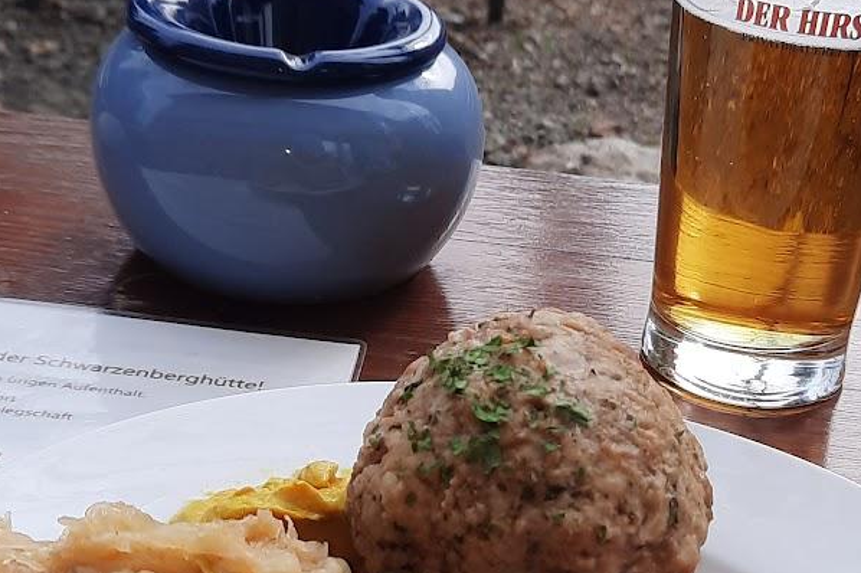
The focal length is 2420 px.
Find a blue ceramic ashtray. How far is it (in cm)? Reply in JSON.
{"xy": [285, 128], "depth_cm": 64.4}
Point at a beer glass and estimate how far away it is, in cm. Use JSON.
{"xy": [804, 16], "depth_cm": 60.2}
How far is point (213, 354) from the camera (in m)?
0.645
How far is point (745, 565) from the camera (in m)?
0.558
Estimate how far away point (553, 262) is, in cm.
71.1
